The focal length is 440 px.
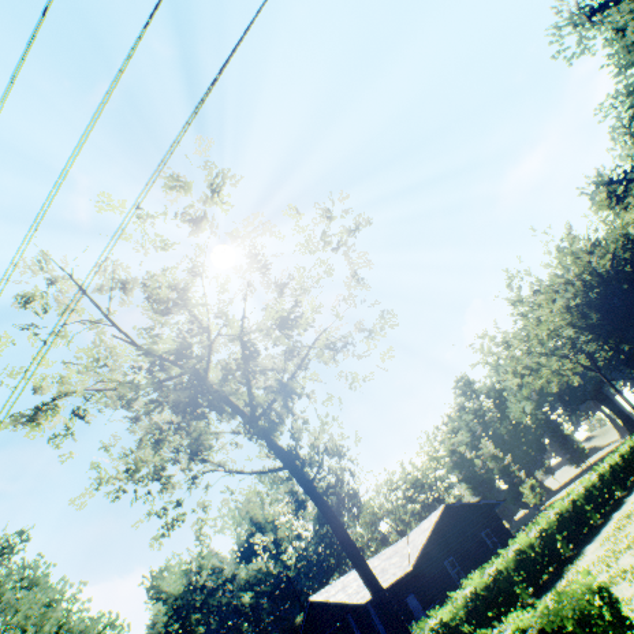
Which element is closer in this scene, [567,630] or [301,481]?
[567,630]

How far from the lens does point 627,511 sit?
24.3m

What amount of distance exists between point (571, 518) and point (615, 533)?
6.07 m

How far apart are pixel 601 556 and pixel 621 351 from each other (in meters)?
37.9

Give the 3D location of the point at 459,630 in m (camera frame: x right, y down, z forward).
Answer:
(6.65, 14.45, 19.29)

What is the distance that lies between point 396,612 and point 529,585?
9.98 meters

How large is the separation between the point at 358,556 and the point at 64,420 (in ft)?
46.9

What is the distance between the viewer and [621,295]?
38551 mm

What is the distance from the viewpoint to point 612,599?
8.90 m

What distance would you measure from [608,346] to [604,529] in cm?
2677

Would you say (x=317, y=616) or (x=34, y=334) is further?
(x=317, y=616)

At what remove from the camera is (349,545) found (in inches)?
725

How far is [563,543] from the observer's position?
2524 cm

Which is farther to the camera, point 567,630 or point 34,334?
point 34,334

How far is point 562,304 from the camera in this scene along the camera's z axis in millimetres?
40924

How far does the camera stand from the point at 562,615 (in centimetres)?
882

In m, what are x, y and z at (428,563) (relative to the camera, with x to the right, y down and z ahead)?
(7.84, 17.11, 29.31)

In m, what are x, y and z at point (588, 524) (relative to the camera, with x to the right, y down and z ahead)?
(18.10, 13.78, 27.26)

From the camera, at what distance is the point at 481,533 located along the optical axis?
32.9 m

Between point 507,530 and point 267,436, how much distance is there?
25672 millimetres

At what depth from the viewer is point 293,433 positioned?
21274mm

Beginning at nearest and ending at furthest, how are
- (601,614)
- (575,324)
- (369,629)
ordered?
1. (601,614)
2. (369,629)
3. (575,324)

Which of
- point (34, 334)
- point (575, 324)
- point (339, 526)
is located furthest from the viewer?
point (575, 324)
